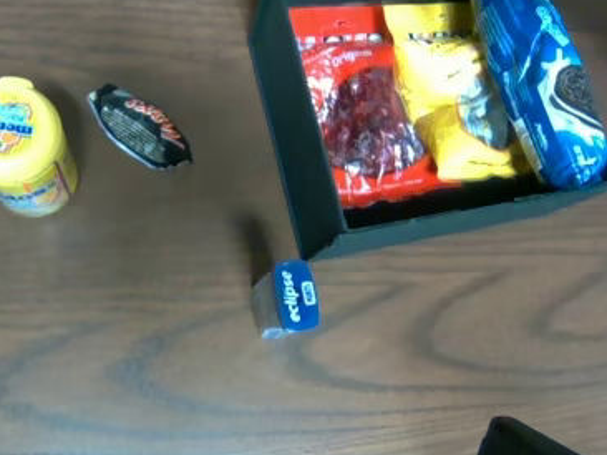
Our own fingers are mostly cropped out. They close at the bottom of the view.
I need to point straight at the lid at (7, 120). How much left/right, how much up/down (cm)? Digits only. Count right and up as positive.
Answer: (-11.5, 1.0)
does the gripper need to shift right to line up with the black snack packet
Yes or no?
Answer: no
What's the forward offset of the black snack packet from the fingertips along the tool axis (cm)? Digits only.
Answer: 30.4
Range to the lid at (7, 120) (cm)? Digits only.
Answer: 28.3
